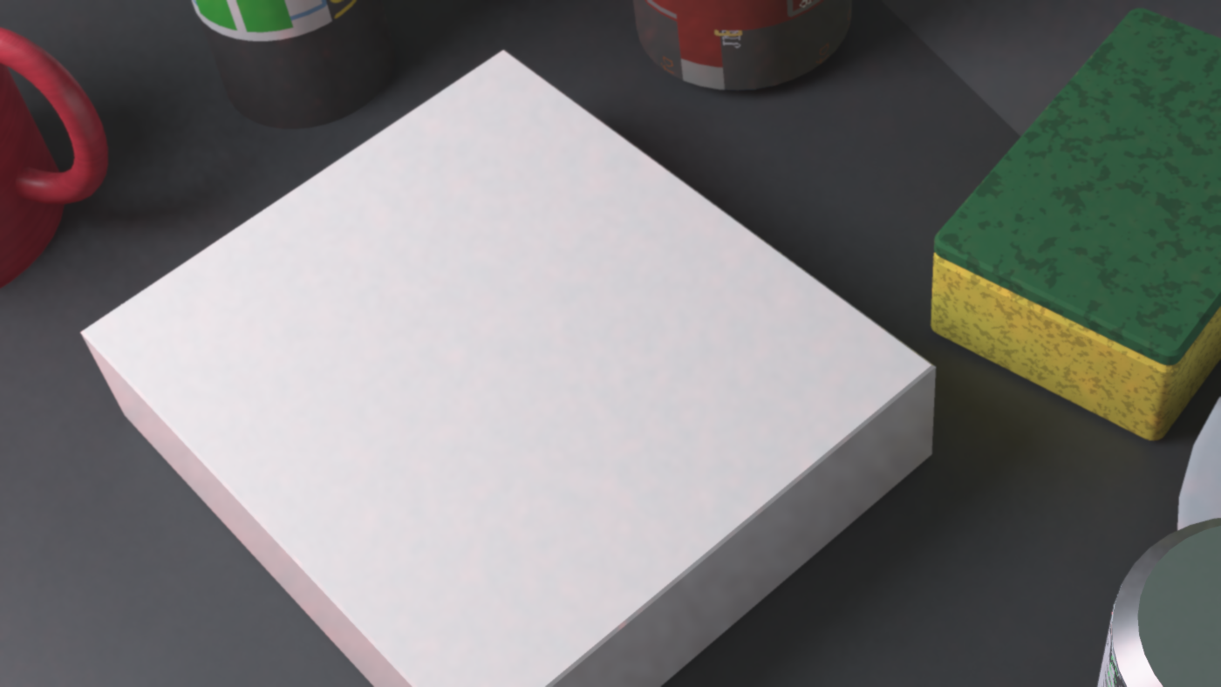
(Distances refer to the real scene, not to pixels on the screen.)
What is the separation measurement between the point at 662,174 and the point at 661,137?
0.07 metres

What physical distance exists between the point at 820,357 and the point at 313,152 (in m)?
0.21

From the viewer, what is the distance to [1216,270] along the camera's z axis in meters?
0.49

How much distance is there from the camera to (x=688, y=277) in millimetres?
509

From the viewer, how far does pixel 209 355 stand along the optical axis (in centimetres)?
51.1

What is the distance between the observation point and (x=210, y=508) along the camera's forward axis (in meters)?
0.53

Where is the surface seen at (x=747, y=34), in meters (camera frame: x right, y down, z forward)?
(0.043, -0.098, 0.584)

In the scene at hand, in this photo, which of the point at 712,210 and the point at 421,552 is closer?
the point at 421,552

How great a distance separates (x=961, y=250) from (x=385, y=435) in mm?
164

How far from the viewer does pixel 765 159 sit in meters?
0.59

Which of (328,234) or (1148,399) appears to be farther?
(328,234)

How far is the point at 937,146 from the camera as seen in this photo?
1.924 ft

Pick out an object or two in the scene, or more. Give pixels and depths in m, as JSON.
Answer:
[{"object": "sponge", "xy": [1101, 234], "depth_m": 0.504}]

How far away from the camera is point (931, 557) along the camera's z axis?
0.49 meters

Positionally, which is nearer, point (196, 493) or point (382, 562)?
point (382, 562)

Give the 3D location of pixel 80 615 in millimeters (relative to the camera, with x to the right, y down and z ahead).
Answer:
(-147, 75, 512)

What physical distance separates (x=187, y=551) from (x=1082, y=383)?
25.4 cm

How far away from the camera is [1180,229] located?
1.646 ft
